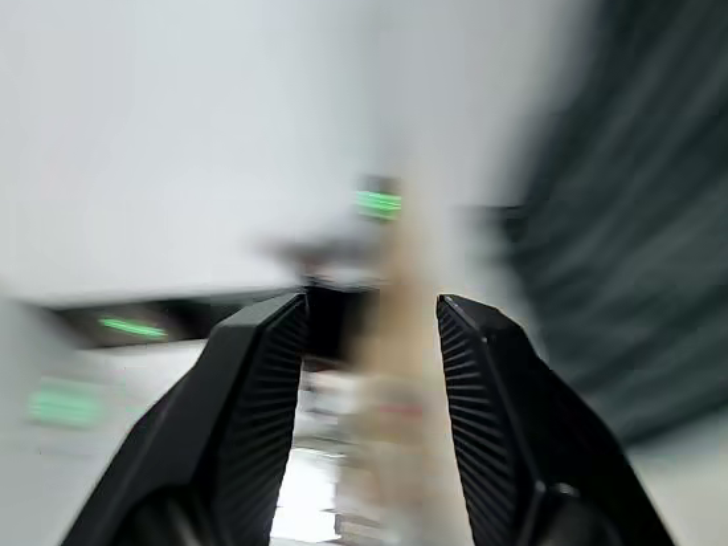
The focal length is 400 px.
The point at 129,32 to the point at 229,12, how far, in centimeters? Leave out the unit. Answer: 20.8
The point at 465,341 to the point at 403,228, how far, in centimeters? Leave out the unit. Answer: 64.1
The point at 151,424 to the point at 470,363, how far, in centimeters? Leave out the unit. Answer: 5.1
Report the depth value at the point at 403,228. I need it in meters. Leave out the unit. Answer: 0.708
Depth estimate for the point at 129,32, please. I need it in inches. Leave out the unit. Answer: 32.8
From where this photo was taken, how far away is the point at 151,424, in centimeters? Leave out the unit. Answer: 5.8
